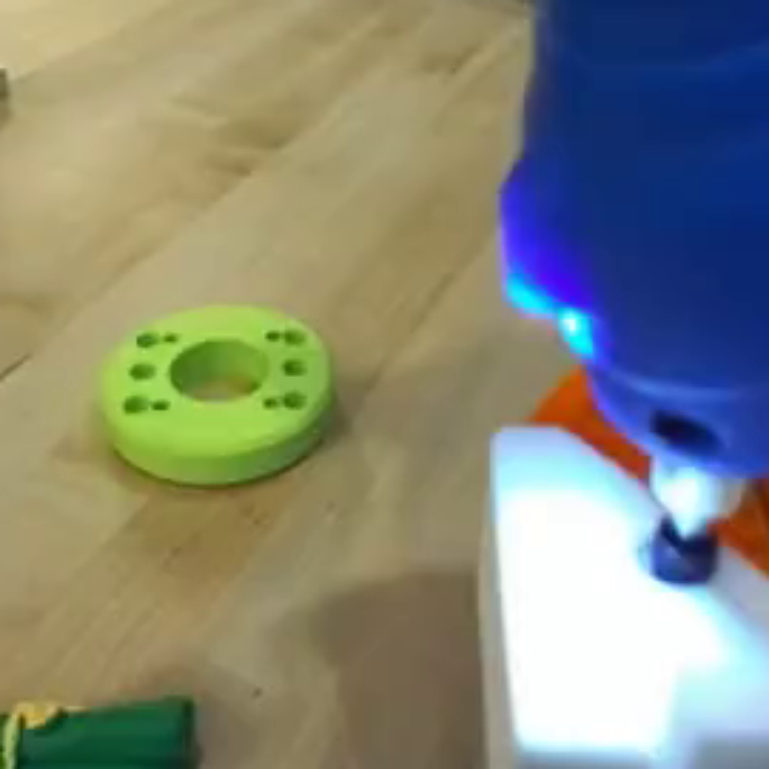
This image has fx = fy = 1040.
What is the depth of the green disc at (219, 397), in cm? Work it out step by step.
Real size ~ 8.5 cm
Opposite edges: (101, 397), (331, 397)
Size in the image = 331 - 101 = 230 px
Depth = focal length * real size / size in the image = 1040 * 8.5 / 230 = 38.4 cm
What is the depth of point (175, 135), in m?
0.592
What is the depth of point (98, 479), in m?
0.376
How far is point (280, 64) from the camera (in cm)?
68.2
